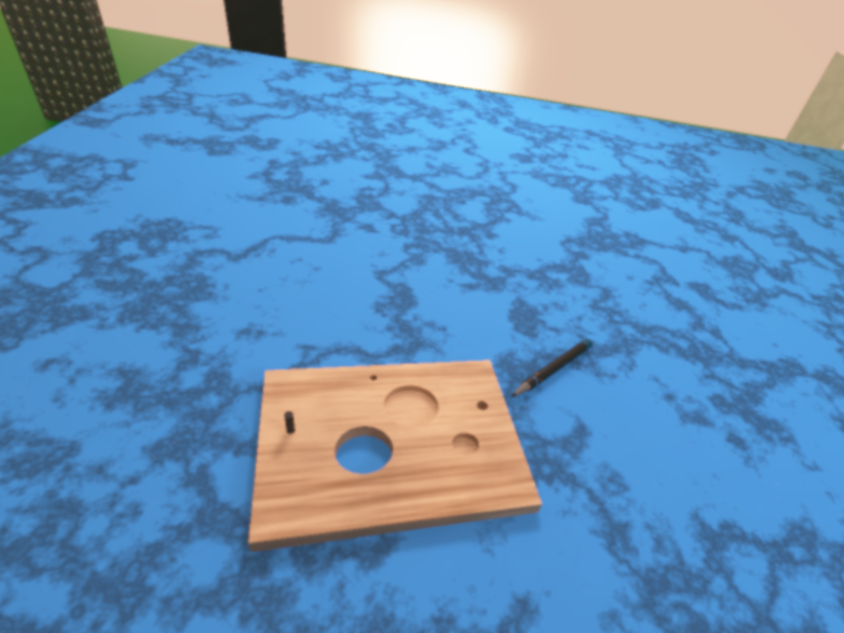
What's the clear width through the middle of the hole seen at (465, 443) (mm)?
17 millimeters.
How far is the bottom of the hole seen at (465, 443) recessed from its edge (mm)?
5 millimeters.
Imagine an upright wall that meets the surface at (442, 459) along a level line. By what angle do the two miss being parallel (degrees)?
90°.
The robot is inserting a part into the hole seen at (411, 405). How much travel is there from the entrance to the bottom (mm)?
5 millimeters.
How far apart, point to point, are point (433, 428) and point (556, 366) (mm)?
120 millimeters.
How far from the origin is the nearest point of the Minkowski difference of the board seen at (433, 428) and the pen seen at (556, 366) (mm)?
8 millimeters.
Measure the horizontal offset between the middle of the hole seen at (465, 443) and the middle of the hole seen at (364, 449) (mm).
64 millimeters.
